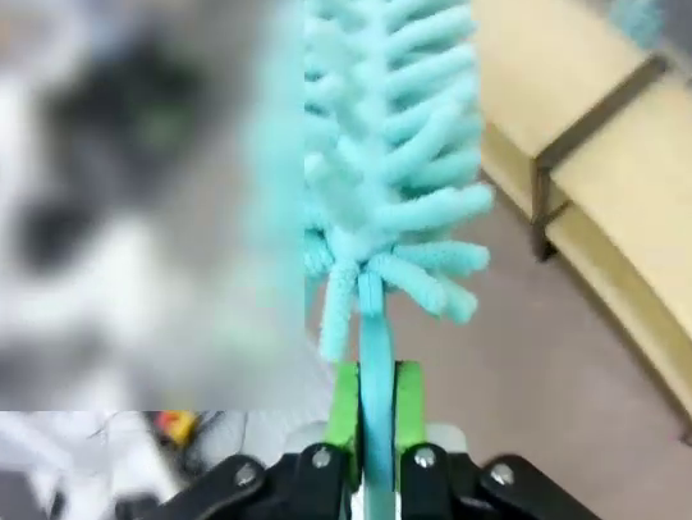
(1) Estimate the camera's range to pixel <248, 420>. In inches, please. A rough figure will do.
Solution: Looks like 40 inches.
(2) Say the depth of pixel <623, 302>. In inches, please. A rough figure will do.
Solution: Somewhere near 20 inches.
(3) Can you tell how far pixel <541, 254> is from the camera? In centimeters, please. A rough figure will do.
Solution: About 69 centimeters.
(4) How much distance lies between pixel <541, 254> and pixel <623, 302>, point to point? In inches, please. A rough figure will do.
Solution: Approximately 8 inches.
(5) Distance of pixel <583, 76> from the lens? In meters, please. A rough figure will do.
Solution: Somewhere near 0.42 meters.
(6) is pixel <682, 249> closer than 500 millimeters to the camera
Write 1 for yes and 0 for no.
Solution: 1
